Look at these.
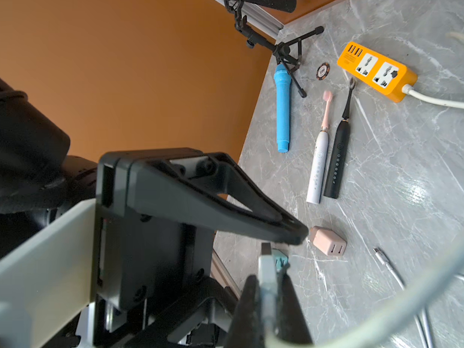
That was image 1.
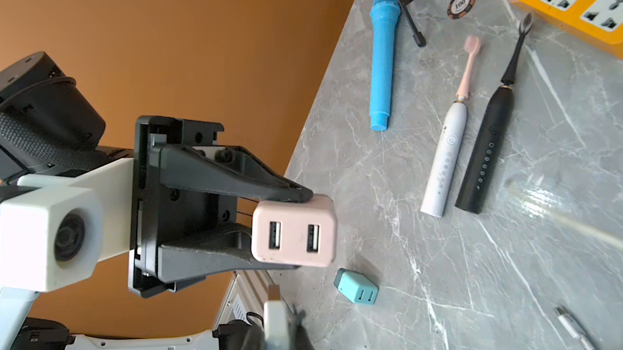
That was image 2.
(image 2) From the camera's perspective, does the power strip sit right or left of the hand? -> right
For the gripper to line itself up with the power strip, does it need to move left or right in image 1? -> right
